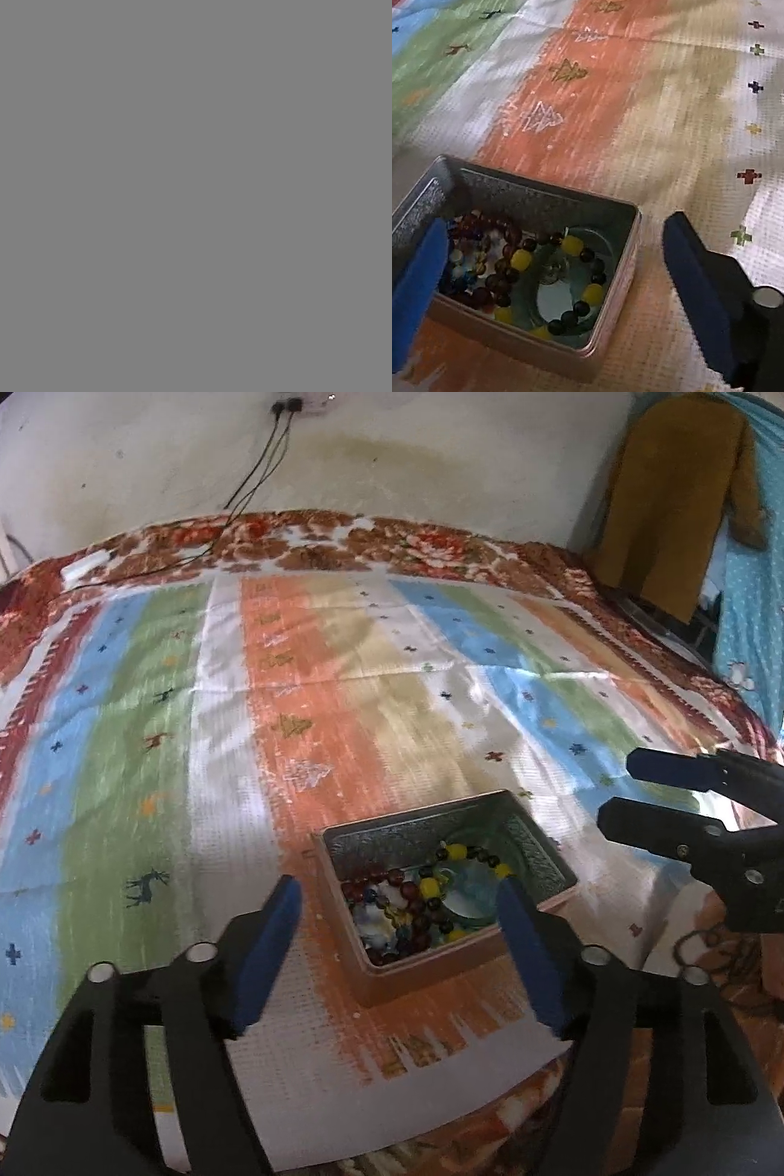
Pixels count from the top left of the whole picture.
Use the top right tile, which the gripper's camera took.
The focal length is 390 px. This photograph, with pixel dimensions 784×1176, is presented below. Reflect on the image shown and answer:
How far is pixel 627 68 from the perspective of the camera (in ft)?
1.248

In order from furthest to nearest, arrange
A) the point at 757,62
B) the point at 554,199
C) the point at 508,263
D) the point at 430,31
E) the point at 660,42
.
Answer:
the point at 430,31
the point at 660,42
the point at 757,62
the point at 508,263
the point at 554,199

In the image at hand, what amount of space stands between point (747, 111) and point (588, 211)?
0.645ft

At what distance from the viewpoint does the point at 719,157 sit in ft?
1.019

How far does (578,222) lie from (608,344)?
80 mm

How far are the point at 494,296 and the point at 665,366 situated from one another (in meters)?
0.119

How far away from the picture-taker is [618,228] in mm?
234

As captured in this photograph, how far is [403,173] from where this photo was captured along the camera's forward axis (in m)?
0.316

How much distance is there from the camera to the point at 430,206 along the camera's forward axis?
0.819 feet

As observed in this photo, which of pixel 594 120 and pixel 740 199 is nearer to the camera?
pixel 740 199

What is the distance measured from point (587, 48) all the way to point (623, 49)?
0.130 ft

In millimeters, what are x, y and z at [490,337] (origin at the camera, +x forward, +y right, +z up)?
(206, -53, -81)

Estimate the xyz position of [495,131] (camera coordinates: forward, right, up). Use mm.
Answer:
(344, -83, 58)

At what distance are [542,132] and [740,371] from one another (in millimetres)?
294

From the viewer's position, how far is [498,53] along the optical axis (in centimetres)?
40.5

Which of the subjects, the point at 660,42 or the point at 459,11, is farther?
the point at 459,11

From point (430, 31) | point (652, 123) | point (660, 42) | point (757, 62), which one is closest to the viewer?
point (652, 123)

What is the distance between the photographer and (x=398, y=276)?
0.283 ft

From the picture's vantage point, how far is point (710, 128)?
0.328 m

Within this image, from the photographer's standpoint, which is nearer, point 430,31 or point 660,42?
point 660,42

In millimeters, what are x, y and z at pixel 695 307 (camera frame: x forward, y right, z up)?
(97, 28, -30)

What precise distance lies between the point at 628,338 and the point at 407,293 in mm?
172

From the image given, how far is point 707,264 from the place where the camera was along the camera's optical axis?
0.097 meters
